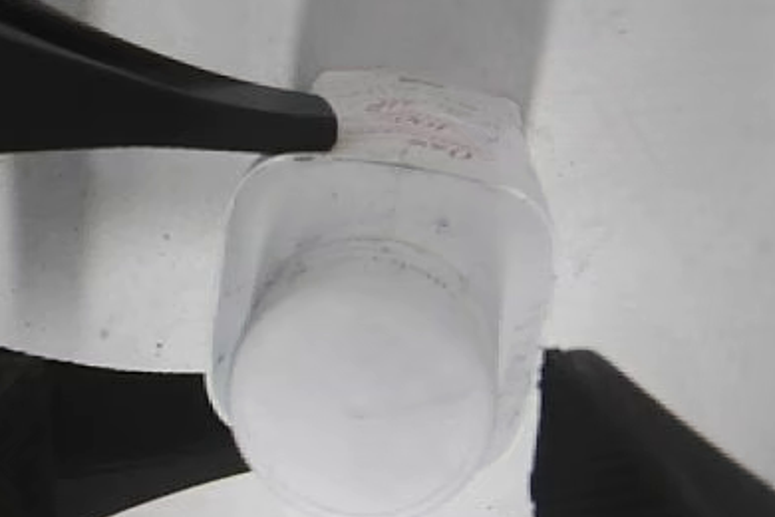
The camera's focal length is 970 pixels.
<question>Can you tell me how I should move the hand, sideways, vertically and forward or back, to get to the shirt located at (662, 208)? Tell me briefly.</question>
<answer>I'd need a view that shows the shirt, and this one doesn't.</answer>
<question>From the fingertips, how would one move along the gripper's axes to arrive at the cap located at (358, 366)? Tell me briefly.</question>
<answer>Roughly 9 mm right, 0 mm up and 13 mm forward.</answer>
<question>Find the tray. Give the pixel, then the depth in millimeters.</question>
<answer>I can't find the tray in this picture.</answer>
